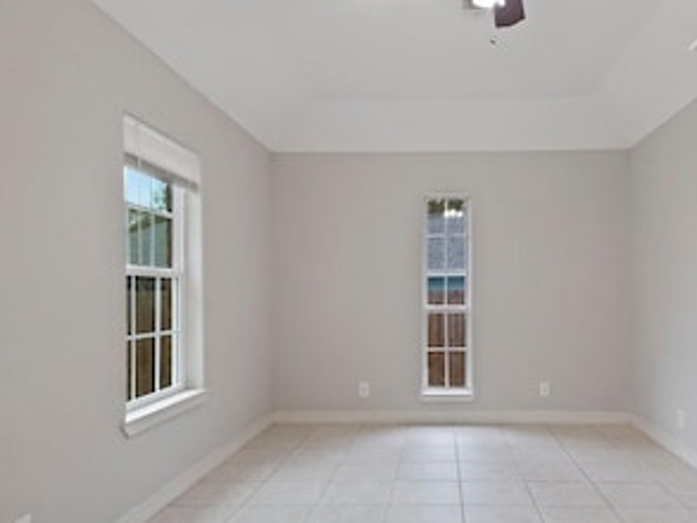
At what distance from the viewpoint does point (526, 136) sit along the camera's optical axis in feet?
15.5

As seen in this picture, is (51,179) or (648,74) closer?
(51,179)

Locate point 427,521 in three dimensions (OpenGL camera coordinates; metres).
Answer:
(0.42, -1.32, -2.74)

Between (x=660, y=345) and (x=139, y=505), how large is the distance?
3610 millimetres

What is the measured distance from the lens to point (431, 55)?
3848 millimetres

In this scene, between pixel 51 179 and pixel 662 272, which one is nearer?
pixel 51 179

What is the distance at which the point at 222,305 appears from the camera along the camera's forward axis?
4.15 meters

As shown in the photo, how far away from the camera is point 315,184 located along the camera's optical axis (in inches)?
204

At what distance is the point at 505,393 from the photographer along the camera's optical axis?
15.7 ft

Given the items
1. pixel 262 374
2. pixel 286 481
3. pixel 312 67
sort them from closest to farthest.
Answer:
pixel 286 481 → pixel 312 67 → pixel 262 374

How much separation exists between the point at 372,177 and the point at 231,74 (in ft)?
5.51

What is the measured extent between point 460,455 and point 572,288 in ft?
6.07

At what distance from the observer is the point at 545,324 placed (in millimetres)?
4749

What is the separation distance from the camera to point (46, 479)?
229 centimetres

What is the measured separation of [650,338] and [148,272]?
143 inches

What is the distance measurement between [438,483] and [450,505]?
1.15ft

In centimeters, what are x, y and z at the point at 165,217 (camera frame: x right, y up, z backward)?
(-104, 24, -360)

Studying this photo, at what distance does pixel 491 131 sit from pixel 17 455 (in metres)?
3.96

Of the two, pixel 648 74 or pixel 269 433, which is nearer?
pixel 648 74

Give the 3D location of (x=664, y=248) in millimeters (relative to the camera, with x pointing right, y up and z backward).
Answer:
(2385, 94, -3914)

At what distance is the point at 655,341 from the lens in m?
4.07

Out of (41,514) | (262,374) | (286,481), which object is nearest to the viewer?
(41,514)

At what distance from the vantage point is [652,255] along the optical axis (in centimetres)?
414
